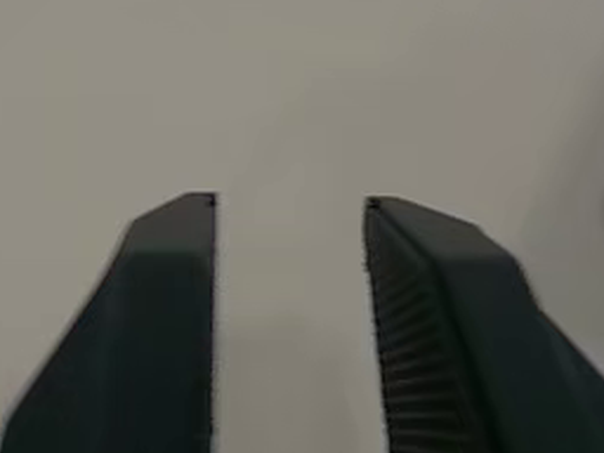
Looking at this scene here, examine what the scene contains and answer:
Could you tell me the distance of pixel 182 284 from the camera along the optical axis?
7.7cm

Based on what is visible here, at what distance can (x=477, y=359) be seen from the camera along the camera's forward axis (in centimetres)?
6.9

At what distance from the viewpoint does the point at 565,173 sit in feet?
0.576

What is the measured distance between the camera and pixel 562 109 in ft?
0.613

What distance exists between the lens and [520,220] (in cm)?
16.9

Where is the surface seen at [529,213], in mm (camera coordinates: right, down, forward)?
(40, -3, 169)

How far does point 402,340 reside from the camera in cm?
8.3

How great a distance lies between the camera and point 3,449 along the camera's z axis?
6.6 centimetres

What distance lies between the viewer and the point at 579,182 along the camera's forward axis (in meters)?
0.174

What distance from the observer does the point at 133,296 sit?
0.245ft
